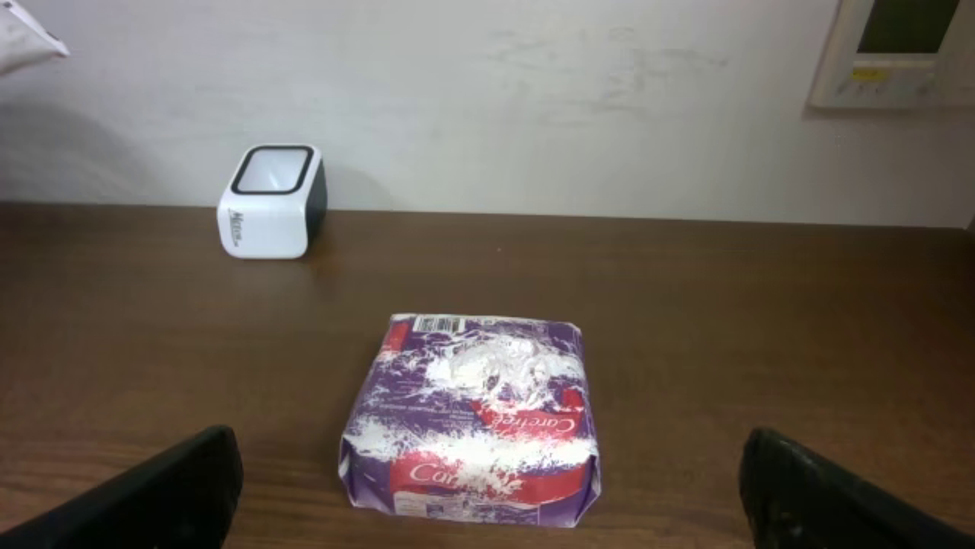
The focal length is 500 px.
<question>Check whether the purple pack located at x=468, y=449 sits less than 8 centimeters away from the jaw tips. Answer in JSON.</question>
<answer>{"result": false}</answer>
